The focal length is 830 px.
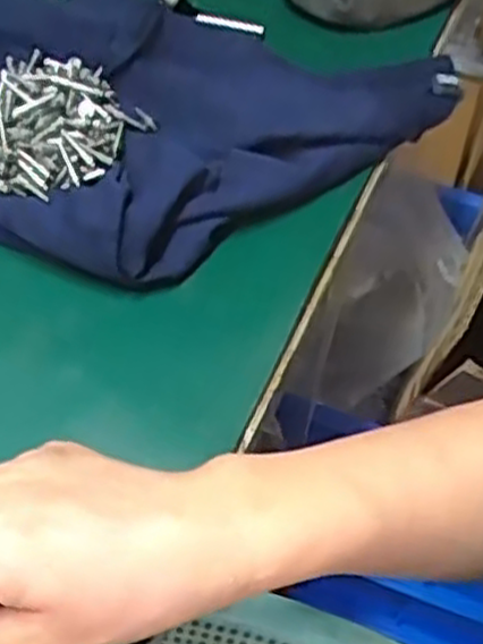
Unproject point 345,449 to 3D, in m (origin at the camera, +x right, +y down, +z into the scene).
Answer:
(0.039, 0.049, 0.321)

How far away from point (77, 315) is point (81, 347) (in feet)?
0.051

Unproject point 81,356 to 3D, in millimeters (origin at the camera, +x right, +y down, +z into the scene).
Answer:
(-74, 16, 379)

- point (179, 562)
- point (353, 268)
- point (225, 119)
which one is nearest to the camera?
point (179, 562)

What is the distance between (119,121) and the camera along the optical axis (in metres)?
0.467

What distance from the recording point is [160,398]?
1.246 ft

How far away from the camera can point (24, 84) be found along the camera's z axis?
445 millimetres

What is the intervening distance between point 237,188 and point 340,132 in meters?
0.064

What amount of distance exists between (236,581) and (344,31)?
1.295 feet

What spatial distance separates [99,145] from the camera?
1.475ft

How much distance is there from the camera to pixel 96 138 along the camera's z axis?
0.450m

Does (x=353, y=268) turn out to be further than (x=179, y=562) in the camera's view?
Yes

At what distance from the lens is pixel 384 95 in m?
0.495

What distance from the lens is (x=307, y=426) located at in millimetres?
643

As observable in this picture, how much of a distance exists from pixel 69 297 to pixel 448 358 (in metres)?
0.254

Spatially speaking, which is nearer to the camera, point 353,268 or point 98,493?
point 98,493

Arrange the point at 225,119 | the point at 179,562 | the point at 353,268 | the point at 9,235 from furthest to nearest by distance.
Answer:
the point at 353,268, the point at 225,119, the point at 9,235, the point at 179,562

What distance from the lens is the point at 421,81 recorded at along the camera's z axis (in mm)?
522

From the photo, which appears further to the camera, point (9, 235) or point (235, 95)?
point (235, 95)

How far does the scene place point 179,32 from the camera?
1.663ft

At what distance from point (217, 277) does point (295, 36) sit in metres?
0.222

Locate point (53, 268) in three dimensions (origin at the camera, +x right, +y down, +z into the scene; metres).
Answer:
(-0.091, -0.026, 0.402)
